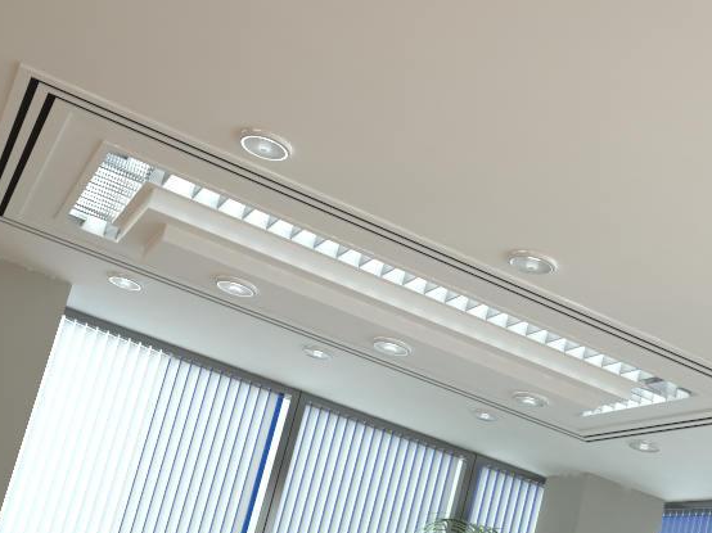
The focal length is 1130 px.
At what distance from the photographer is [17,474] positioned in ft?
25.8

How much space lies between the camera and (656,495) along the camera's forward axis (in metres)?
9.05

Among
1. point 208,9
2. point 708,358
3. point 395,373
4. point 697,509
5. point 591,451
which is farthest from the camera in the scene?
point 697,509

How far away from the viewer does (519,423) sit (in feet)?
26.3

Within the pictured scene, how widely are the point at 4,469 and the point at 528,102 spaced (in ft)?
15.1

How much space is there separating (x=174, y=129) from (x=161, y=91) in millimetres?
308

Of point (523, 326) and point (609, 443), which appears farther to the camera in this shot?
point (609, 443)

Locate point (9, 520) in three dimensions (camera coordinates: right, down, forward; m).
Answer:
(-2.43, 1.76, 7.79)

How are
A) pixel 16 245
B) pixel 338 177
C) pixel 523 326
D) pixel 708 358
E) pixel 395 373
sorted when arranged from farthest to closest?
pixel 395 373 > pixel 16 245 > pixel 523 326 > pixel 708 358 > pixel 338 177

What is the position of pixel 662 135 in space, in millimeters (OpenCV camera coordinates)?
(1041, -436, 3968)

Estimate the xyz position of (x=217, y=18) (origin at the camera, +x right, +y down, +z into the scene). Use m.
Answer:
(-0.46, -0.82, 4.04)

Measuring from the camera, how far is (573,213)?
469 centimetres

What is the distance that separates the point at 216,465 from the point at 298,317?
2.59m

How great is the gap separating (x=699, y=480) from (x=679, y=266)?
3889 mm

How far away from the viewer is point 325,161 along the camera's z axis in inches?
191

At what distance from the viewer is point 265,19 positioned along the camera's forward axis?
3.97 meters

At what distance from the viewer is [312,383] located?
8.46 metres

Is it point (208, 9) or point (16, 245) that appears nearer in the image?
point (208, 9)

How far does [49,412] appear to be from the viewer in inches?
317

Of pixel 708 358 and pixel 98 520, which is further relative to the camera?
pixel 98 520

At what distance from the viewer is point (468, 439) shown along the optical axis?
8899 millimetres

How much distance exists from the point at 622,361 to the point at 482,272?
3.88 ft

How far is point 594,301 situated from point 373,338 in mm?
1376
